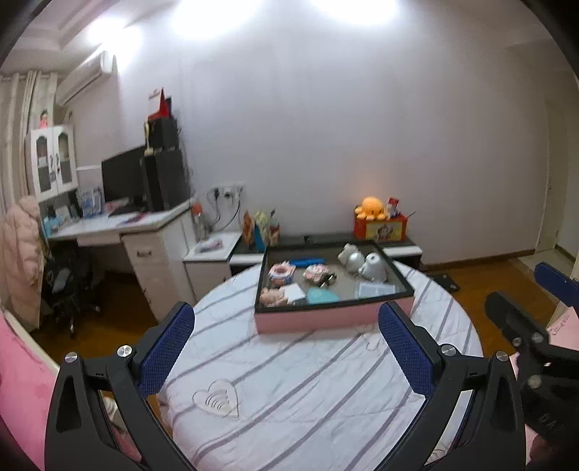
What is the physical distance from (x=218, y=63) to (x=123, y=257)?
190.4cm

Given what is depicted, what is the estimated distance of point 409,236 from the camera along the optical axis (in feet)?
5.05

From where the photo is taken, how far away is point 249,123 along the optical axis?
1.30m

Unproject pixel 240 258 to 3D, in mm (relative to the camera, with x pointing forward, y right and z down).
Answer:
(1299, -256, 116)

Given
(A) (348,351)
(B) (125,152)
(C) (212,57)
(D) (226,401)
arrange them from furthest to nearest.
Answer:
(B) (125,152), (C) (212,57), (A) (348,351), (D) (226,401)

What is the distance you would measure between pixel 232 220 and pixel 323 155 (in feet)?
2.51

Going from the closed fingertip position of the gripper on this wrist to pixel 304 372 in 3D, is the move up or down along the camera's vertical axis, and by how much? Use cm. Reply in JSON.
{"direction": "down", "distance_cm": 15.6}

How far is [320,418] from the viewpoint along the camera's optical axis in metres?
0.21

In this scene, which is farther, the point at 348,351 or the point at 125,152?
the point at 125,152

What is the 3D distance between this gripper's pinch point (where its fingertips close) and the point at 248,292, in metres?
0.36

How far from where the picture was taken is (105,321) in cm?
126.8

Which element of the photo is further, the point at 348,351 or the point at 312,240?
the point at 312,240

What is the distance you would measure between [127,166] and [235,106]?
882 millimetres

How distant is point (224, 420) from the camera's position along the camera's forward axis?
0.674 ft

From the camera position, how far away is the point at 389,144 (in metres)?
1.30

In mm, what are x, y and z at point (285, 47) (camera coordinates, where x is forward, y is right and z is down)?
(1074, 7, -1261)

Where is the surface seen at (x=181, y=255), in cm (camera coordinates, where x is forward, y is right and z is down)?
(127.0, -63.2, 10.1)

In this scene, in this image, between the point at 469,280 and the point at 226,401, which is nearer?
the point at 226,401

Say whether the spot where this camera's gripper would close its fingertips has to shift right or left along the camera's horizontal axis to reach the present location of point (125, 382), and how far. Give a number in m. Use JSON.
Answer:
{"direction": "left", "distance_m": 0.050}

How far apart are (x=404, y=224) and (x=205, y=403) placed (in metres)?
1.42

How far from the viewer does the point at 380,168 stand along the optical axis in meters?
1.37

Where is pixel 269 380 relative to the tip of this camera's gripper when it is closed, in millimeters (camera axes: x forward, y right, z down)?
(138, -21, 164)

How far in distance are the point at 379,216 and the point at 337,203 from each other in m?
0.32

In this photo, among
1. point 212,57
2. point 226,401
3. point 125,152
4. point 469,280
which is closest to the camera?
point 226,401

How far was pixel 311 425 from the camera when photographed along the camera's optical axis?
197mm

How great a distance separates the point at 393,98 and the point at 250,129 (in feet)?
3.29

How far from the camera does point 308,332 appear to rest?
1.159ft
